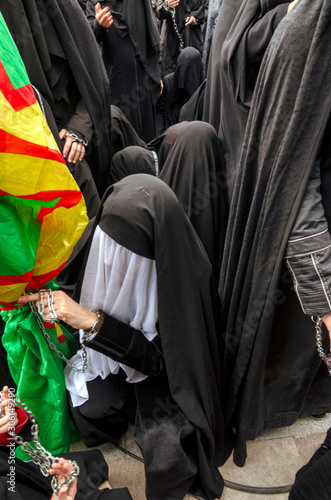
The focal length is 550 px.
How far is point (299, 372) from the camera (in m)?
1.910
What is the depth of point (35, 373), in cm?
173.2
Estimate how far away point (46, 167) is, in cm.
137.2
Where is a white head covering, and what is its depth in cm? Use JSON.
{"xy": [118, 300], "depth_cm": 167.2}
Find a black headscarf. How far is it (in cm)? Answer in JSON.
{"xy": [177, 303], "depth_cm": 162.5}
